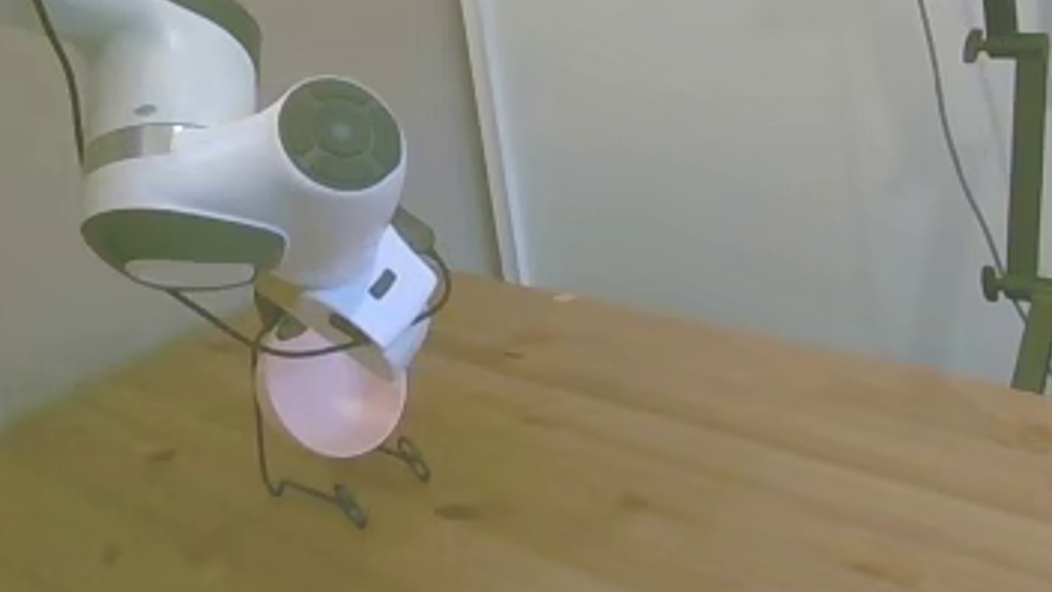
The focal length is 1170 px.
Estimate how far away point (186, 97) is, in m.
0.653
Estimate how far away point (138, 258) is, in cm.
62.8
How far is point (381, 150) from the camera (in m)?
0.644
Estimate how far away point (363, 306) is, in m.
0.748
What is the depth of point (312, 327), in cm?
82.1
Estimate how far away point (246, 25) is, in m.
0.707
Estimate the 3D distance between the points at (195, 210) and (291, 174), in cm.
5.7
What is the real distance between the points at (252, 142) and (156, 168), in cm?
5.3
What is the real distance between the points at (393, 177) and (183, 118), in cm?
12.0
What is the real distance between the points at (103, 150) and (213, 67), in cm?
7.7
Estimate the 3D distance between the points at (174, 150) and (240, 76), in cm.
7.3
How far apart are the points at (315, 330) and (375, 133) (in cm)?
23.5
